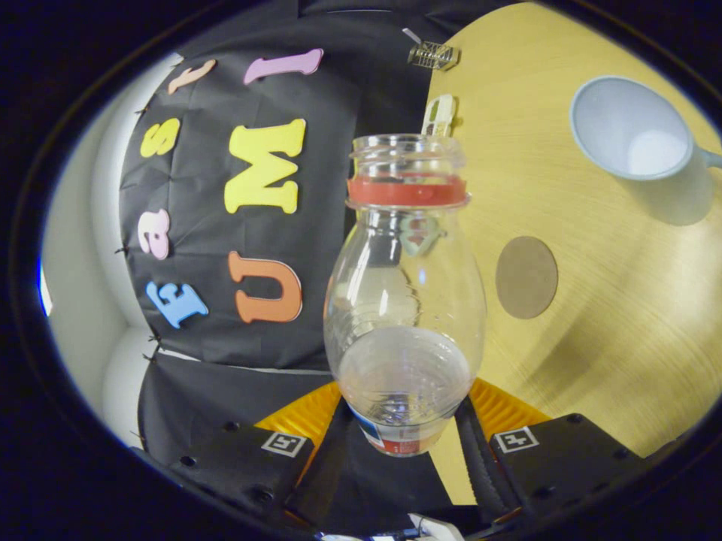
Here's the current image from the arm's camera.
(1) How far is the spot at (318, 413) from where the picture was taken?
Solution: 3.6 inches.
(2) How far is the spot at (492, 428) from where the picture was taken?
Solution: 2.6 inches.
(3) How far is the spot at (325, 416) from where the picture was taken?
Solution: 3.5 inches.
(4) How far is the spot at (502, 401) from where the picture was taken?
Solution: 3.3 inches.
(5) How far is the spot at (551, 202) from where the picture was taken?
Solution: 6.8 inches.
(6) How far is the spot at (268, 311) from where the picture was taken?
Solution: 33.8 inches.
